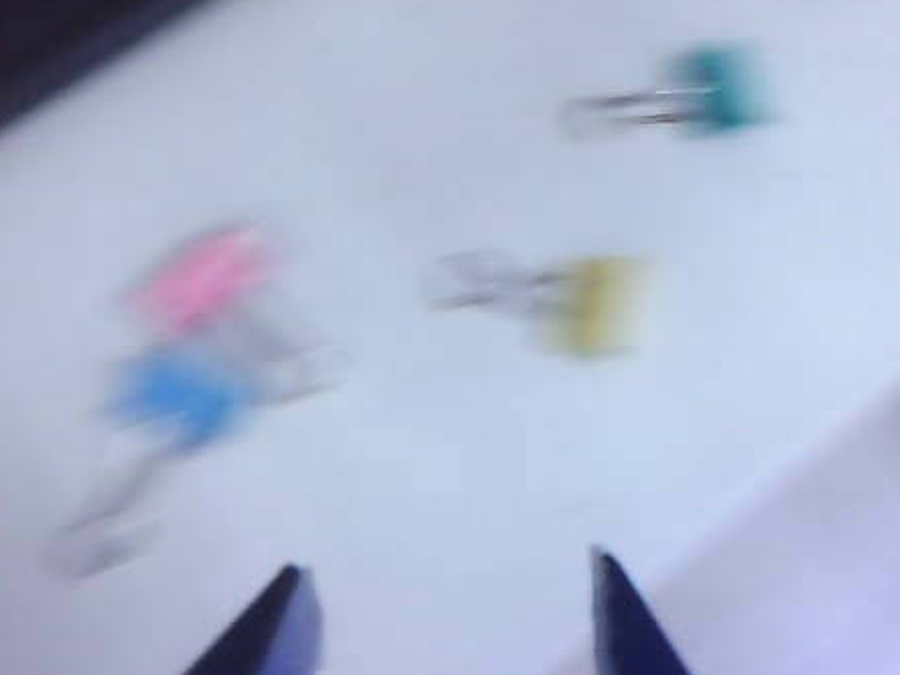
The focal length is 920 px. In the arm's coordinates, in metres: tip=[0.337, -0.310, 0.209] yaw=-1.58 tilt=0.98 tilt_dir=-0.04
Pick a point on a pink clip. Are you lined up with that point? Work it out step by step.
Pink clip: pixel (198, 285)
Going straight down, the gripper lands at: (463, 643)
Gap right in the picture ~ -0.072 m
Gap up in the picture ~ 0.079 m
Picture right, in the arm's axes = (cos(yaw), sin(yaw)) = (cos(-1.58), sin(-1.58)) = (-0.009, -1.000)
Picture up, in the arm's axes = (-sin(yaw), cos(yaw)) = (1.000, -0.009)
Move = gap right * picture right + gap up * picture up = -0.072 * (-0.009, -1.000) + 0.079 * (1.000, -0.009) = (0.080, 0.071) m
New position = tip + move = (0.337, -0.310) + (0.080, 0.071) = (0.417, -0.239) m
Distance to move = sqrt(0.080**2 + 0.071**2) = 0.107 m
Lined up (within 0.02 m)? 0.107 >= 0.02, so no
